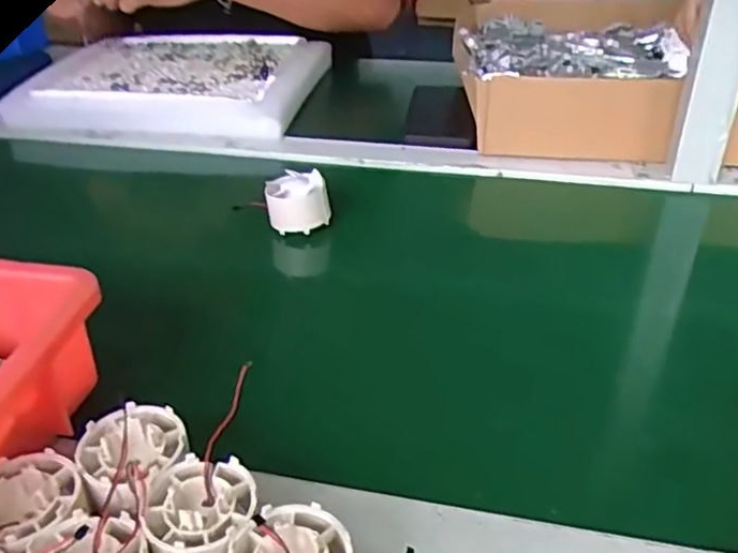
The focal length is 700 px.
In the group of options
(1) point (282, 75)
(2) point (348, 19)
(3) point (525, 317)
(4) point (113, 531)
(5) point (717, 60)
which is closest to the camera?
(4) point (113, 531)

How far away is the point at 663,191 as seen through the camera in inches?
26.50

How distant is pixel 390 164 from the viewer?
71.0 centimetres

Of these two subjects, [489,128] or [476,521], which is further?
[489,128]

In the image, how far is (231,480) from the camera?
334 millimetres

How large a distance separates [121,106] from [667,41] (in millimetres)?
669

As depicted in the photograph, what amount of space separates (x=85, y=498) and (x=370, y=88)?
3.027ft

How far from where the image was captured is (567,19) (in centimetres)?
96.3

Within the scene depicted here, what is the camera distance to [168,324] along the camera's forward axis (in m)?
1.03

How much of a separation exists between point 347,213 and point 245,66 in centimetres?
30.0

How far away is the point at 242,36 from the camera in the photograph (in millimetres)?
984

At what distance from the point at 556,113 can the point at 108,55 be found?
0.56 meters

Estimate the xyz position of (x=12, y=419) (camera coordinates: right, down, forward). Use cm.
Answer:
(-17.7, 7.1, 34.6)

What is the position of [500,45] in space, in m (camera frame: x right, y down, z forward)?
(0.169, -0.297, 0.906)

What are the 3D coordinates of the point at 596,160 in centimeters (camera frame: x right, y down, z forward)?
(22.9, -11.7, 70.9)

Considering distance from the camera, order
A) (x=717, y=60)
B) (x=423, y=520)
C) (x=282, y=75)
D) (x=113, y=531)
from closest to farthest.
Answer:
1. (x=113, y=531)
2. (x=423, y=520)
3. (x=717, y=60)
4. (x=282, y=75)

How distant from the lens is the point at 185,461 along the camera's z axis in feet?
1.11

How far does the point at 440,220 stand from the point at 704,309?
0.29 meters

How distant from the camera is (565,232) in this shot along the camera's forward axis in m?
0.73

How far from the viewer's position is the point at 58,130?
0.74m

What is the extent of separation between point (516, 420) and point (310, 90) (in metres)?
0.53

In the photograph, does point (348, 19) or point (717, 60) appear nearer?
point (717, 60)
